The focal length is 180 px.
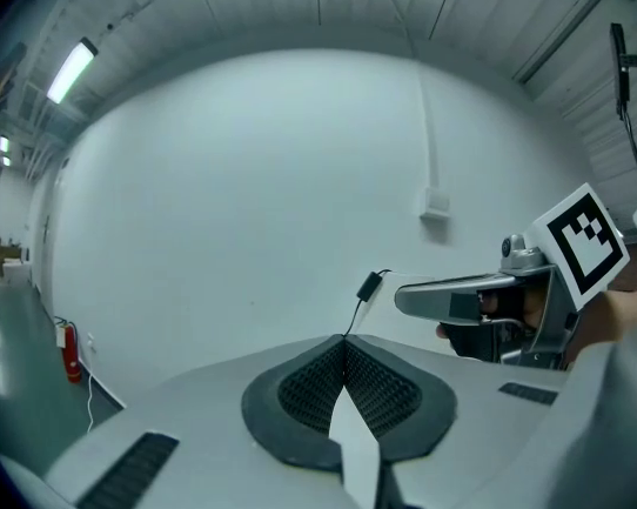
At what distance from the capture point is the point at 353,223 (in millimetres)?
528

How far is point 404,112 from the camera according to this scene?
1.734 ft

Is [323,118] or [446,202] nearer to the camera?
[446,202]

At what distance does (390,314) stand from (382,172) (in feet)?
1.471

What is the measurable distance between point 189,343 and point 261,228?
491mm

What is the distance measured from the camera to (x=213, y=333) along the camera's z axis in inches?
21.10

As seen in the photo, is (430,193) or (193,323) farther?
(193,323)

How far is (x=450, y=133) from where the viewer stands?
1.655 ft

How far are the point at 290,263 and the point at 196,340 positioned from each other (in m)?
0.440

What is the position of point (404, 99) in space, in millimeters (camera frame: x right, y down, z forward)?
(338, -648, 531)

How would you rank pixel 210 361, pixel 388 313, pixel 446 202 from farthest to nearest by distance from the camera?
pixel 210 361 > pixel 446 202 > pixel 388 313

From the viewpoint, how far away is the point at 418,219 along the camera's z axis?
1.668ft

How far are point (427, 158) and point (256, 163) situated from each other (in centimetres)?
60.7

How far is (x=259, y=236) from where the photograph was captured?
0.548m

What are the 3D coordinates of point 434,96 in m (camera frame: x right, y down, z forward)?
(0.489, -0.704, 0.516)

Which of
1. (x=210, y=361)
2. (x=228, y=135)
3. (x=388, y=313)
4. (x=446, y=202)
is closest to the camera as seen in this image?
(x=388, y=313)

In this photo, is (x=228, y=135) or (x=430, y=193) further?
(x=228, y=135)

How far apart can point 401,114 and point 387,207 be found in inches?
16.16

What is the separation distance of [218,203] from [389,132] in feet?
2.170

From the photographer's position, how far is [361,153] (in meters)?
0.538

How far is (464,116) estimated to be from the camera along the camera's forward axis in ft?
1.629

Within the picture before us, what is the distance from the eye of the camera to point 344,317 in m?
0.514

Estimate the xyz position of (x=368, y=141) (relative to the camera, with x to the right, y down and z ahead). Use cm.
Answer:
(16.7, -39.8, 53.8)
